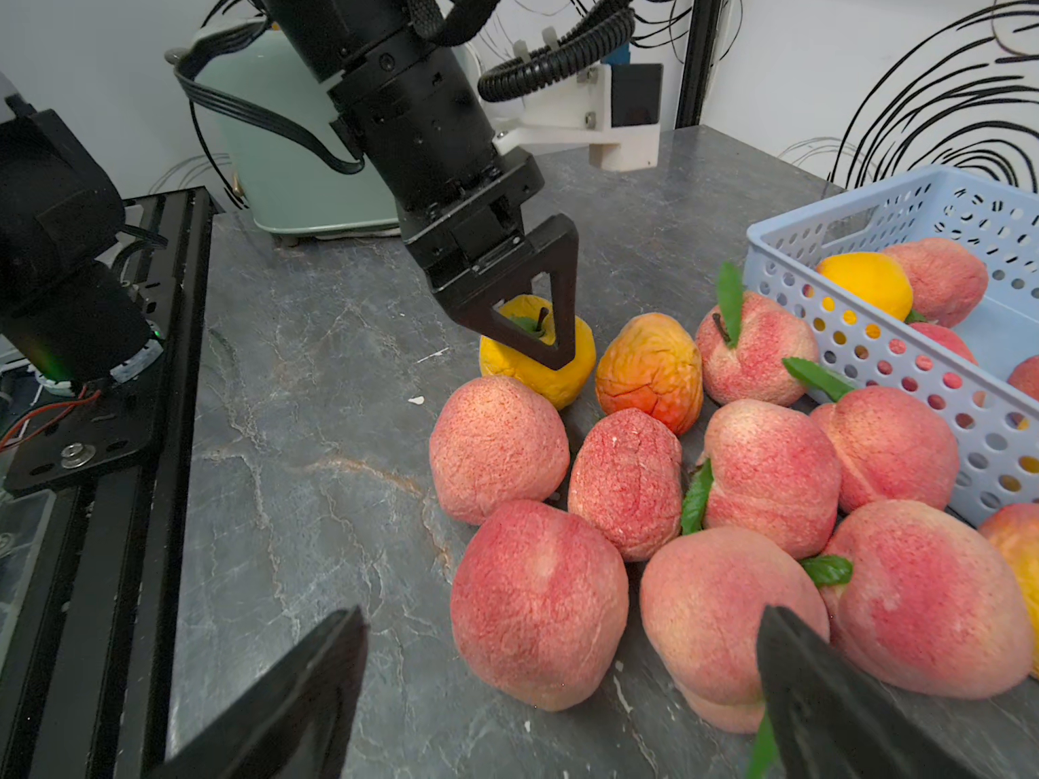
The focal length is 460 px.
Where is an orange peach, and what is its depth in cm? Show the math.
Position in the image: (541, 582)
Edges: (457, 570), (619, 638)
Size in pixels = √((619 - 457)² + (638 - 570)²) = 176 px
Actual size ≈ 6.6 cm
Depth = focal length · actual size / size in pixels = 460 · 6.6 / 176 = 17.2 cm
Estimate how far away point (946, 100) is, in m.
0.501
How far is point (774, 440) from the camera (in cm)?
20.6
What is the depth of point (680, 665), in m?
0.163
